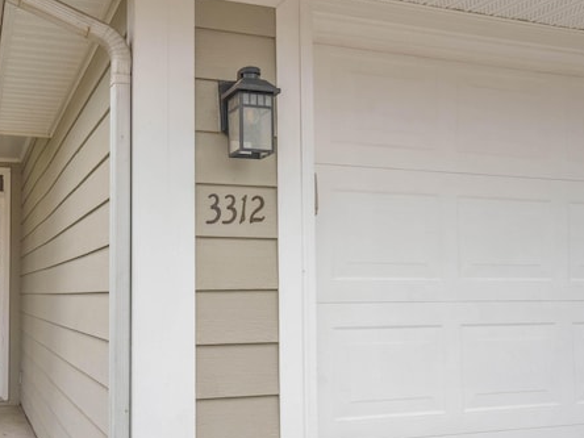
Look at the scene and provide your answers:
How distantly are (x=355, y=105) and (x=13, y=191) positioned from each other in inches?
161

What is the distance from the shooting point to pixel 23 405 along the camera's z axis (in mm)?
4992

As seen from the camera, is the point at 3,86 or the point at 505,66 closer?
the point at 505,66

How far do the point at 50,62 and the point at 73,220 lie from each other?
27.4 inches

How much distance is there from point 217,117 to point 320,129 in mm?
447

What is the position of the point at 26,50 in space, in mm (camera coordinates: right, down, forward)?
(-1093, -695, 2608)

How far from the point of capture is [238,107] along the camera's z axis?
185 cm

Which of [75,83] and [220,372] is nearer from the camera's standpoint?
[220,372]

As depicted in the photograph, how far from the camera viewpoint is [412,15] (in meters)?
2.28

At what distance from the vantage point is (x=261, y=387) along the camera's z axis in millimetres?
1915

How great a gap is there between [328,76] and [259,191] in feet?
1.82

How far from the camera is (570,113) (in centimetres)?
271

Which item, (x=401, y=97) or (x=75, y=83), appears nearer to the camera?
(x=401, y=97)

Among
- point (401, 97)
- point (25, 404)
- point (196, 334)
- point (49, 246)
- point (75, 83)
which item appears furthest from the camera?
point (25, 404)

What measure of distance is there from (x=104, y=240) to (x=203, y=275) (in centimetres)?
47

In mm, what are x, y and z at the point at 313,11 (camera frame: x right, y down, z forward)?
(68, -677, 2133)

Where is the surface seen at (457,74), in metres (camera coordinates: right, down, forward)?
(0.62, -0.54, 2.50)

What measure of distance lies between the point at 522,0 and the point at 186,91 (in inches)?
46.3

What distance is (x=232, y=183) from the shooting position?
194 centimetres

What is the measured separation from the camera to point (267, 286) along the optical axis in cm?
195

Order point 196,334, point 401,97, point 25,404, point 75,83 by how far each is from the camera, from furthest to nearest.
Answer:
1. point 25,404
2. point 75,83
3. point 401,97
4. point 196,334

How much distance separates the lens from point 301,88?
6.79 ft

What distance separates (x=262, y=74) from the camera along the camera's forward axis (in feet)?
6.62
